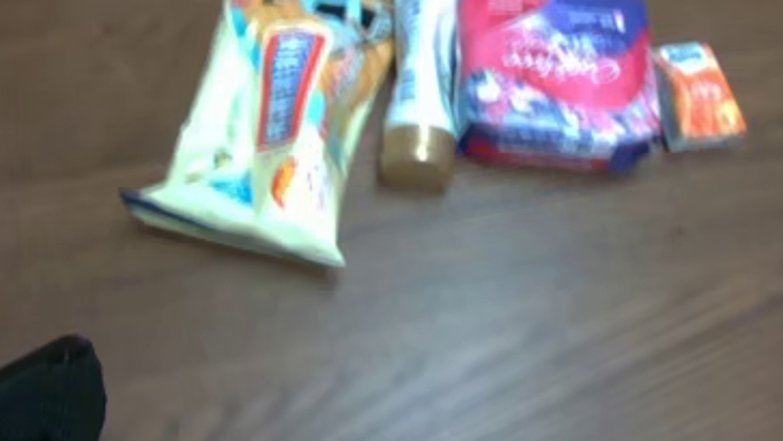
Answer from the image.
### The yellow packet to the left of the fingertips? (Y/N)
Y

### Say the robot moves its gripper 700 mm forward in the direction it's pointing. Would the fingertips end up past where they'd be level with the yellow packet? (Y/N)
Y

